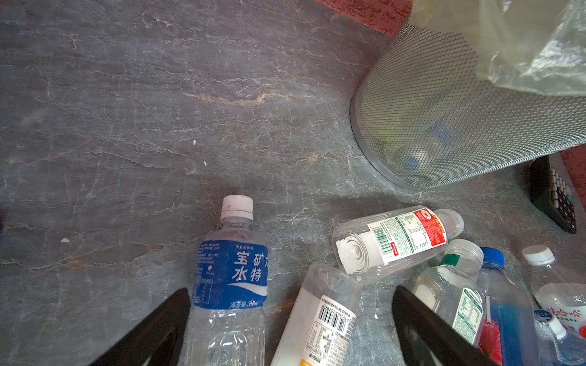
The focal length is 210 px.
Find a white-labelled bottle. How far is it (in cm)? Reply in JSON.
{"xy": [387, 242], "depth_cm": 20.8}
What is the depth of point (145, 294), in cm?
19.0
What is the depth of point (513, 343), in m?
0.23
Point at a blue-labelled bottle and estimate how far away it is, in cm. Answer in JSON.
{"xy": [507, 336], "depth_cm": 23.8}
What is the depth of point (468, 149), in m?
0.24
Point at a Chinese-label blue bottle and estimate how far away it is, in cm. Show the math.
Pixel: (224, 338)
Edge pixels: (194, 279), (266, 283)
Apparent span = sqrt((266 - 194)**2 + (283 - 279)**2) = 72 px
Real span ~ 5.9 cm
Depth = focal length * real span / apparent span = 210 * 5.9 / 72 = 17.2 cm
